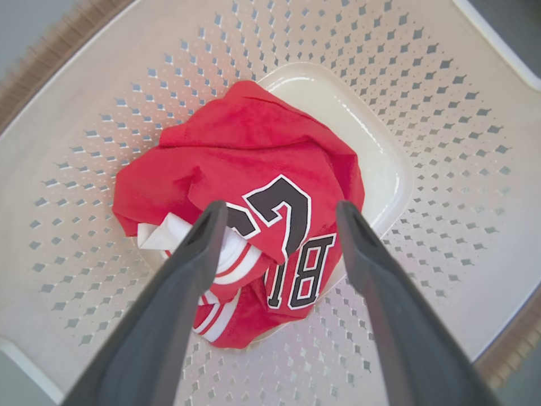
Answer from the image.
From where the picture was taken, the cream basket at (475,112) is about 160 millimetres away.
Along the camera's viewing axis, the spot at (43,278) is 154 millimetres out.
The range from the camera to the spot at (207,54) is 173 millimetres.
